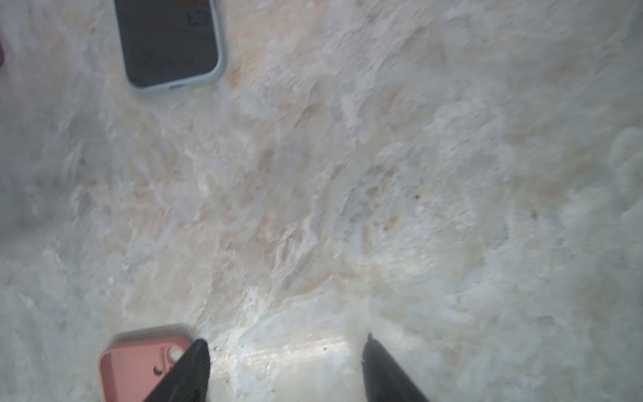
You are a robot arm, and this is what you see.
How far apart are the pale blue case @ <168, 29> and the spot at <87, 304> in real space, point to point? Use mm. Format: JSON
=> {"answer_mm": 206}
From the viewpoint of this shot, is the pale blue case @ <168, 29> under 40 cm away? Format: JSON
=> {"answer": true}
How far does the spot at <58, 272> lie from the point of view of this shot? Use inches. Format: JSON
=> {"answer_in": 6.9}
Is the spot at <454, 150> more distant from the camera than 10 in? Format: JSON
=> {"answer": false}
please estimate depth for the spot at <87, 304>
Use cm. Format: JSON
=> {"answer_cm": 17.8}
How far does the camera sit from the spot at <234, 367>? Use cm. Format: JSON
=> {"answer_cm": 18.6}
